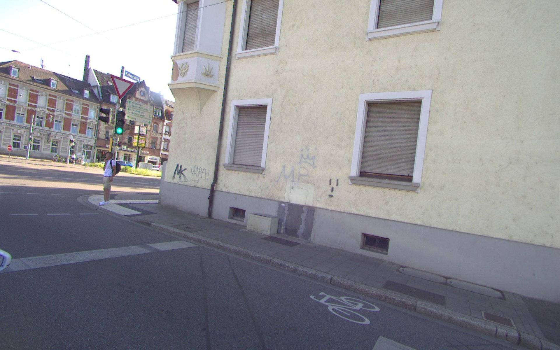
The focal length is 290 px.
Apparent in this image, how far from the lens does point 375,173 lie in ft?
22.1

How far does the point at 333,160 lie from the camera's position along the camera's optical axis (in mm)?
7100

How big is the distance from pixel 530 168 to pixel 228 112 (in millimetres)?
7430

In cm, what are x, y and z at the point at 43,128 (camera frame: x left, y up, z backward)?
(3938, 861, -4758)

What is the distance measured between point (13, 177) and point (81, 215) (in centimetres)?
1008

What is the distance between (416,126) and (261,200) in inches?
168

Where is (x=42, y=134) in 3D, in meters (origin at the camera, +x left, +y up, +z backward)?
(39.38, 7.67, -47.46)

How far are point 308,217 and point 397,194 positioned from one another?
7.19ft

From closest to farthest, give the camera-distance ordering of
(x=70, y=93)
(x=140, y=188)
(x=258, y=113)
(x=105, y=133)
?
(x=258, y=113)
(x=140, y=188)
(x=70, y=93)
(x=105, y=133)

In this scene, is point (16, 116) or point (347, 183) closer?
point (347, 183)

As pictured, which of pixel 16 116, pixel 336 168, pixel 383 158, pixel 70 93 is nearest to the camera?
pixel 383 158

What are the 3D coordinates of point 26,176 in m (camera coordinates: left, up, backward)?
(13.36, 0.32, -15.07)

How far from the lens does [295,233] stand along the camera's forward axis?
7420 millimetres

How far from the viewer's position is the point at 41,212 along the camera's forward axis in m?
7.20

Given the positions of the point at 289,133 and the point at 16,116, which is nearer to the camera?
the point at 289,133

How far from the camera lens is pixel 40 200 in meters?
8.96

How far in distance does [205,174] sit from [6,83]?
5334cm

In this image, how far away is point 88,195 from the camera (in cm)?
1151

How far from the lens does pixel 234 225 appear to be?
821cm

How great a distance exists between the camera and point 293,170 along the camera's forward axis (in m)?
7.67

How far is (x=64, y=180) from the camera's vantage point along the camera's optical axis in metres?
15.8

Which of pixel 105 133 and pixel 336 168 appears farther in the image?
pixel 105 133

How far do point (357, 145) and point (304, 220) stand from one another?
87.5 inches
